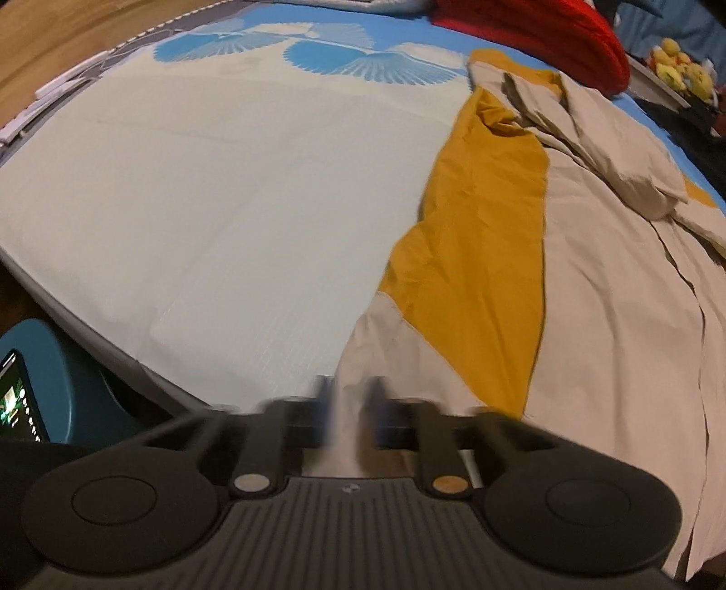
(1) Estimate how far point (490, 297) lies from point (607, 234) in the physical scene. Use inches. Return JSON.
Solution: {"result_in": 7.7}
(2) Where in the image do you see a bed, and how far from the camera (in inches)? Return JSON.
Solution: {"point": [227, 204], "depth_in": 9.9}
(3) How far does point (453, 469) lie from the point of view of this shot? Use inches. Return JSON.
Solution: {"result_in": 2.6}
